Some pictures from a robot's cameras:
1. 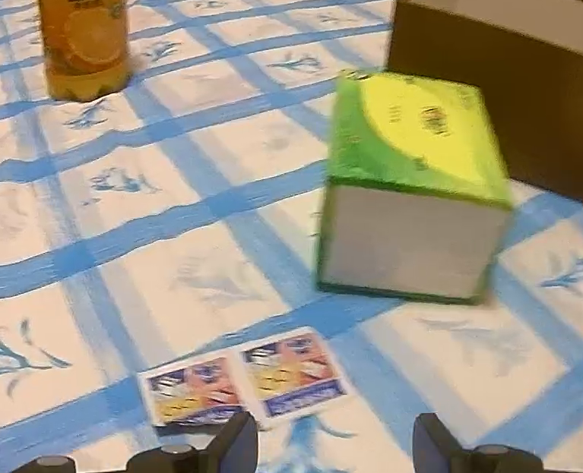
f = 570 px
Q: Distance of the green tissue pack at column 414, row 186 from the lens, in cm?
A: 27.4
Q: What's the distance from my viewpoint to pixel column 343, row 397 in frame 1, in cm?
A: 27.1
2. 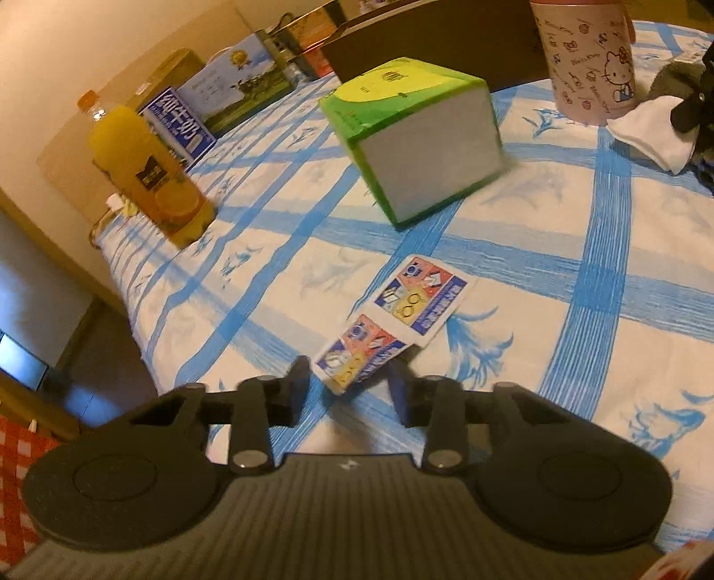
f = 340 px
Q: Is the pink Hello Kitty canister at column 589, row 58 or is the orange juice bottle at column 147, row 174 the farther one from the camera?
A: orange juice bottle
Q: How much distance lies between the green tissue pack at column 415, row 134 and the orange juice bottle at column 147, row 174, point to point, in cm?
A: 35.2
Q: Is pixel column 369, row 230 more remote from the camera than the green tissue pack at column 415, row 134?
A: yes
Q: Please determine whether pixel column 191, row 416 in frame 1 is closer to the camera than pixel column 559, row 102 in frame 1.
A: yes
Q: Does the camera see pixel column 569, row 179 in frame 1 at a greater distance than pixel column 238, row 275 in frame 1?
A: yes
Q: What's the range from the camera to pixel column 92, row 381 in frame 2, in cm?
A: 166.9
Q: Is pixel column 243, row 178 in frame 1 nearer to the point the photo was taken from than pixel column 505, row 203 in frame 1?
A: no
